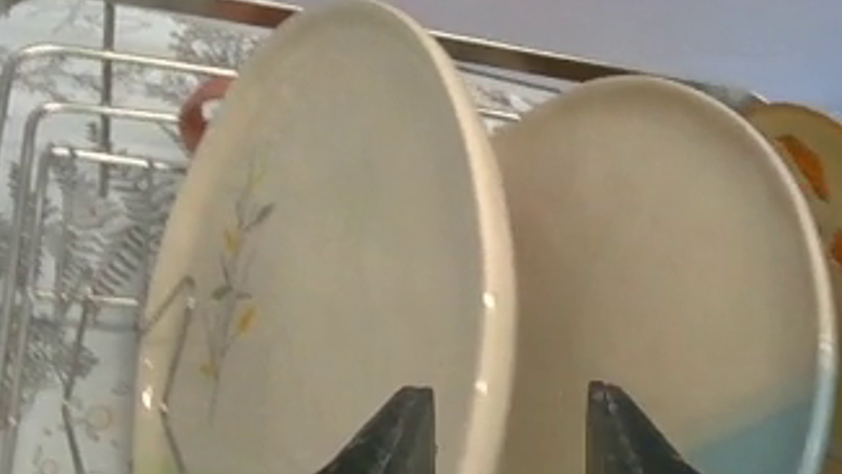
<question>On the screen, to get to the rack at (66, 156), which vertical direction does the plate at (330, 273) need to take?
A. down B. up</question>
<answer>B. up</answer>
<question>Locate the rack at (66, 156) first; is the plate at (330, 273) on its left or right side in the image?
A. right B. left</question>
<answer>A. right</answer>
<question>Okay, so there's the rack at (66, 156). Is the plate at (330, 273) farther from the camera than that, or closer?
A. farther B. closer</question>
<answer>B. closer</answer>
